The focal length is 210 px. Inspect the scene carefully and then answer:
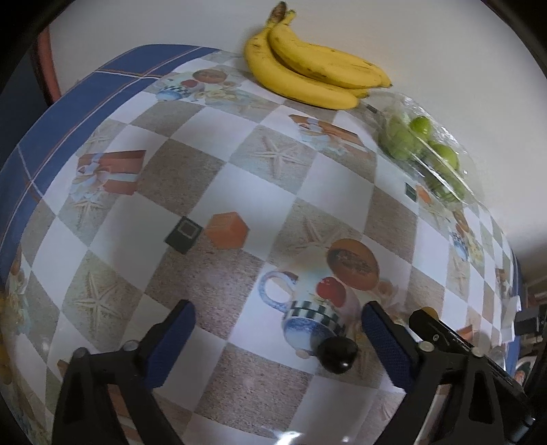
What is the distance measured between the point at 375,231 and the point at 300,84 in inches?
7.75

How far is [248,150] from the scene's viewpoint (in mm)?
179

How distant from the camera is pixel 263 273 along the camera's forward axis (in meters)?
0.146

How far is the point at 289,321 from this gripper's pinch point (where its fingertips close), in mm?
25

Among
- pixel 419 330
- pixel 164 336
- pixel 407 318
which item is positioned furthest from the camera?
pixel 407 318

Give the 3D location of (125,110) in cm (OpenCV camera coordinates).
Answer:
(-18.6, -15.9, 16.9)

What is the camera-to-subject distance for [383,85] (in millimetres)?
222

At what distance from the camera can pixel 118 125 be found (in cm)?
16.0

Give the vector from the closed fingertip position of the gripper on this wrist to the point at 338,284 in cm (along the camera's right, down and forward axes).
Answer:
(4.7, -0.1, 2.5)

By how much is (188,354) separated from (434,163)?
12.98 inches

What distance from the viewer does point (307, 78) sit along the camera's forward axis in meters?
0.206

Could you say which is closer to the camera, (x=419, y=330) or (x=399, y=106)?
(x=419, y=330)

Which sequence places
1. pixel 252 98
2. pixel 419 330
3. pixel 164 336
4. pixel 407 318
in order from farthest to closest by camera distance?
pixel 252 98 > pixel 407 318 > pixel 419 330 > pixel 164 336

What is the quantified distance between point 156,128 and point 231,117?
0.264 feet

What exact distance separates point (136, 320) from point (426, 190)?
347mm

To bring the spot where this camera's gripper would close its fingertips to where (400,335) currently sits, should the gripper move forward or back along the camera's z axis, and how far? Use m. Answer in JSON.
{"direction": "back", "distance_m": 0.055}

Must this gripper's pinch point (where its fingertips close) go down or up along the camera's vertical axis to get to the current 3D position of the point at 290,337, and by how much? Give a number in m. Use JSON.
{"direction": "down", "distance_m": 0.032}

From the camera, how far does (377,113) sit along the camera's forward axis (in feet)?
0.905

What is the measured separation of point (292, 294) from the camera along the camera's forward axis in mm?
146

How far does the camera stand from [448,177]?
0.667ft

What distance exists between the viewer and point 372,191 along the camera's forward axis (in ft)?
0.645

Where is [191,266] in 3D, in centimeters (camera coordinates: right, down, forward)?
(-5.9, 1.8, 13.6)

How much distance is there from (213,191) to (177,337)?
0.368ft

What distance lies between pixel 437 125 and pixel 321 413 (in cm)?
41.9

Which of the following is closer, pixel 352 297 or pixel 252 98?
pixel 352 297

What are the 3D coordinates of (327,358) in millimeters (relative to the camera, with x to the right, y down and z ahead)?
(33, 78, 121)
